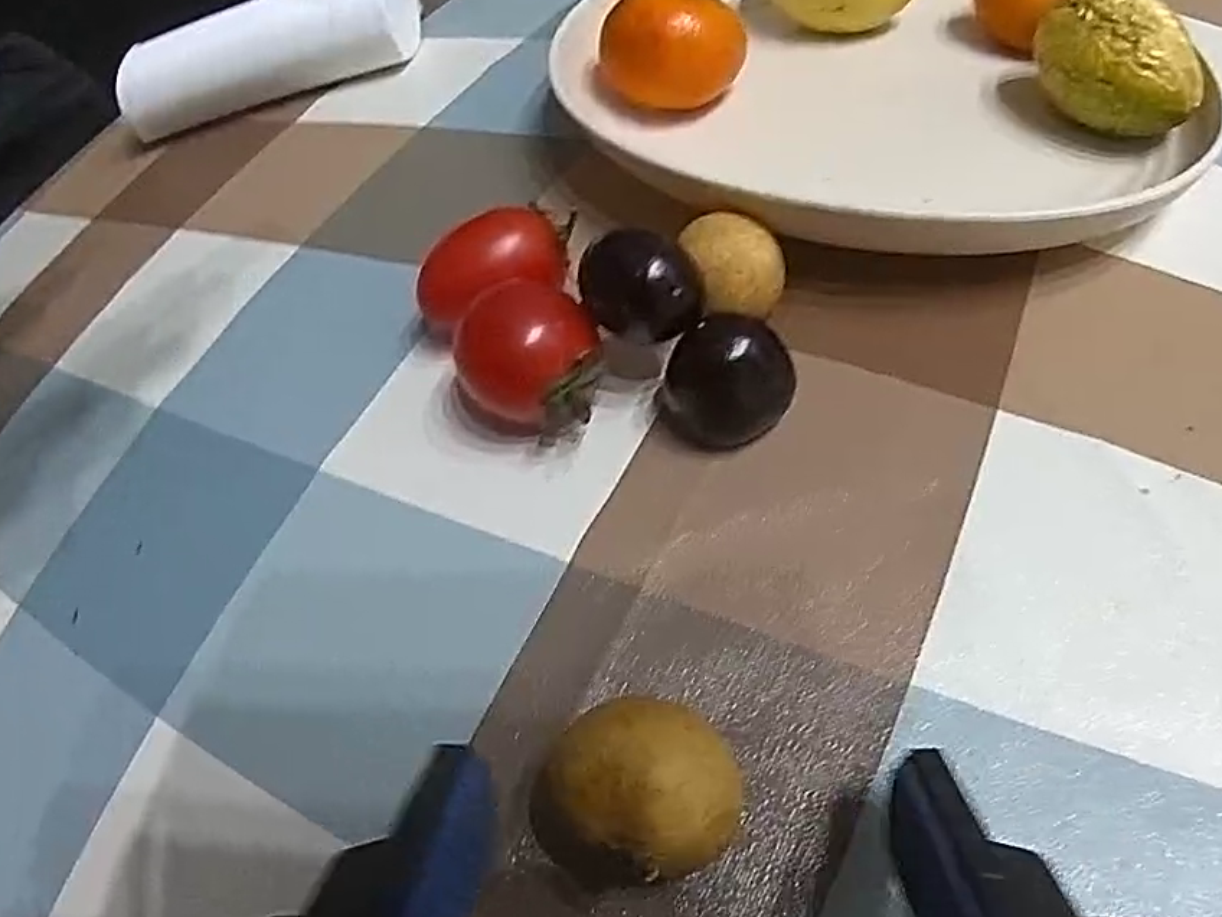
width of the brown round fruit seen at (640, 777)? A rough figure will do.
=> 3 cm.
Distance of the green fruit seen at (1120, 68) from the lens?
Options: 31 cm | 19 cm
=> 19 cm
